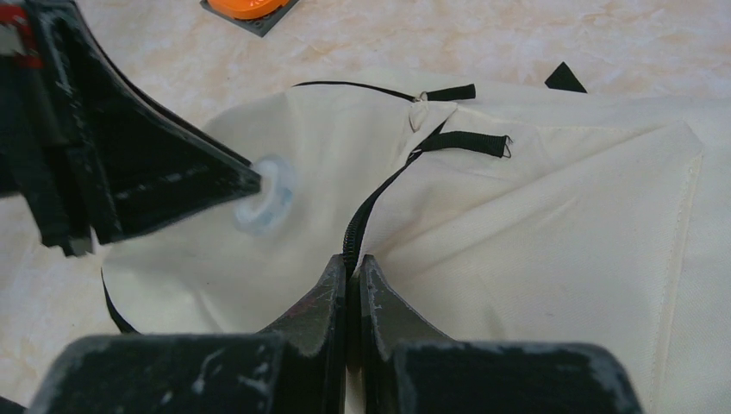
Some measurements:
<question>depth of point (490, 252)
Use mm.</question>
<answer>222</answer>
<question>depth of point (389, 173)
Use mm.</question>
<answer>270</answer>
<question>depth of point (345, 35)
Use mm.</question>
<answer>460</answer>
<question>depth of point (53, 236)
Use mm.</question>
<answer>151</answer>
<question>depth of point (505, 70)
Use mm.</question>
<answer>398</answer>
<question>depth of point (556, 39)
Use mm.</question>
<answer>401</answer>
